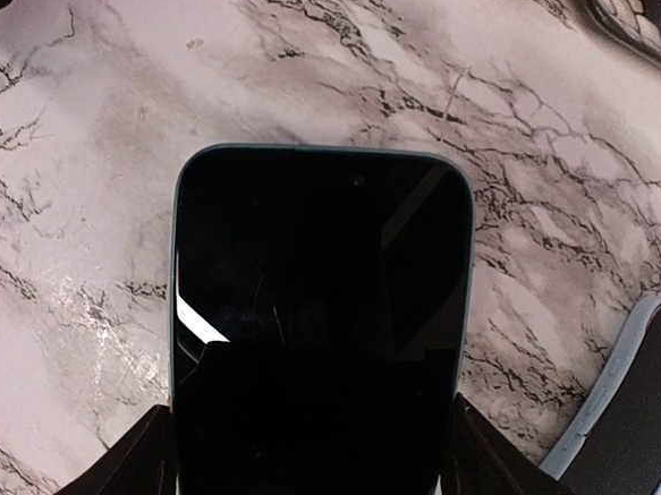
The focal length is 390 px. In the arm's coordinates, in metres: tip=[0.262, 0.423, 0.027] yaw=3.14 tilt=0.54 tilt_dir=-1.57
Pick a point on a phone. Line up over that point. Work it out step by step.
Phone: pixel (321, 261)
Spot straight below the gripper: (307, 427)
Offset right in the picture ≈ 0.004 m
Offset up in the picture ≈ 0.044 m
Picture right, in the arm's axes = (cos(yaw), sin(yaw)) = (cos(3.14), sin(3.14)) = (-1.000, 0.002)
Picture up, in the arm's axes = (-sin(yaw), cos(yaw)) = (-0.002, -1.000)
Move = offset right × picture right + offset up × picture up = 0.004 × (-1.000, 0.002) + 0.044 × (-0.002, -1.000) = (-0.004, -0.044) m
Target = tip + move = (0.262, 0.423) + (-0.004, -0.044) = (0.258, 0.379) m
Length of the move = √((-0.004)² + (-0.044)²) = 0.044 m
Already lined up (within 0.02 m)? 0.044 ≥ 0.02, so no
